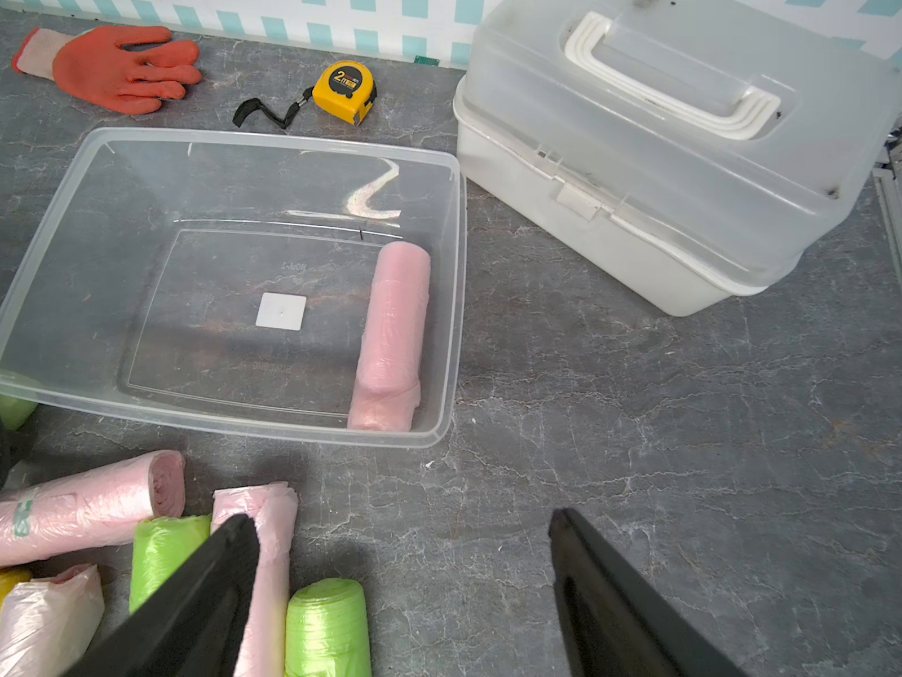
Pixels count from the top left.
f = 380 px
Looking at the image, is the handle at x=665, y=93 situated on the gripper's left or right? Right.
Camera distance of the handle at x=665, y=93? 250 mm.
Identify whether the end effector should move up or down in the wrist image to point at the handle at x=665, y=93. Up.
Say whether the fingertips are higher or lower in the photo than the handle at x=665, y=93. Lower.
